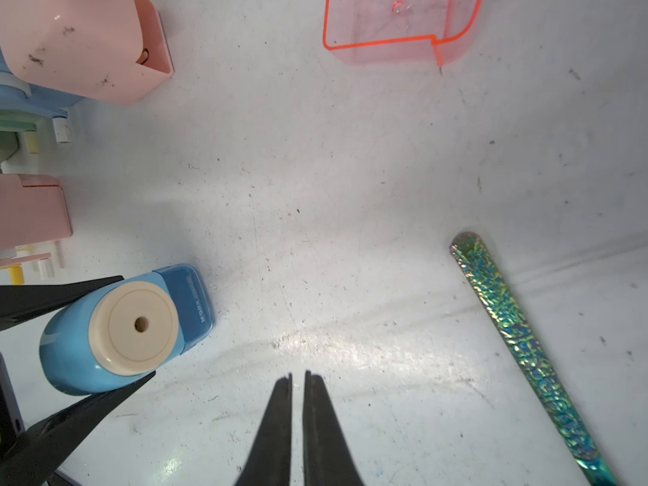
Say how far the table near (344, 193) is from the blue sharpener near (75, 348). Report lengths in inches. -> About 6.1 in.
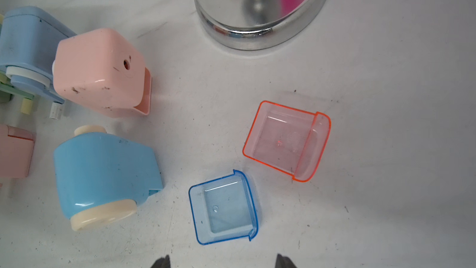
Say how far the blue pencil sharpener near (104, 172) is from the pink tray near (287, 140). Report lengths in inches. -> About 6.5 in.
